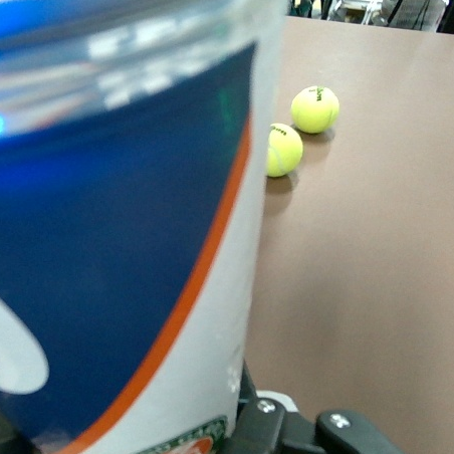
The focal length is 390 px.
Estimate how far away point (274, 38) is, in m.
0.06
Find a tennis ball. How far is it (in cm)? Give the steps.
Position in the image: (315, 104)
Edge pixels: (291, 109), (338, 109)
Size in pixels = 338 − 291 = 47 px
Real size ≈ 6.5 cm
Distance from the camera = focal length × real size ÷ size in pixels = 390 × 6.5 ÷ 47 = 53.9 cm
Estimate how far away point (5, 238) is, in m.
0.05
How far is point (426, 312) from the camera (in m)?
0.36
